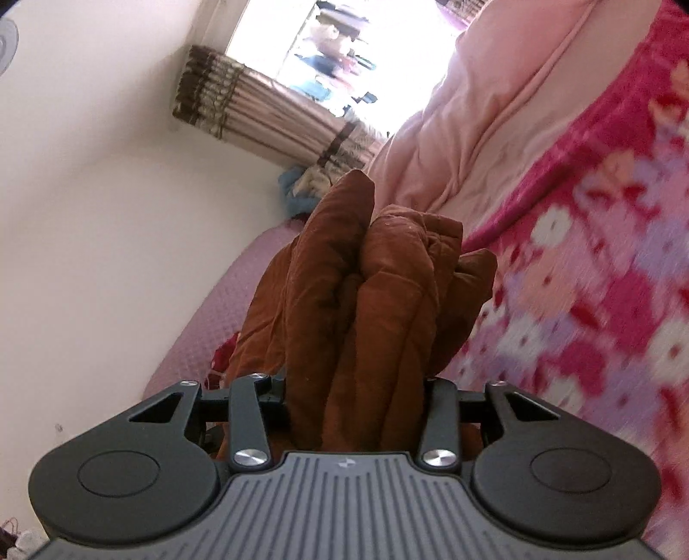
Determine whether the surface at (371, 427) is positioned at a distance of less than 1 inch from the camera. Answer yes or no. no
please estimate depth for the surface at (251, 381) The camera is separated from the surface at (251, 381) by 3.5 inches.
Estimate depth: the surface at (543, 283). The distance from the camera to the surface at (543, 283) is 9.0 inches.
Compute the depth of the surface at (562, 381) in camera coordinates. The camera sees the surface at (562, 381) at a depth of 6.7 inches.
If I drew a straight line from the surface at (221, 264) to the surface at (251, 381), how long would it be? The direct distance between the surface at (221, 264) and the surface at (251, 381) works out to 84.6 inches.
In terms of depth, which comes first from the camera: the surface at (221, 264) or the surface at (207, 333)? In the depth comparison of the surface at (221, 264) and the surface at (207, 333), the closer one is the surface at (207, 333).
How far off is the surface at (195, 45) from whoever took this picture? From the lens, the surface at (195, 45) is about 74.8 inches away.
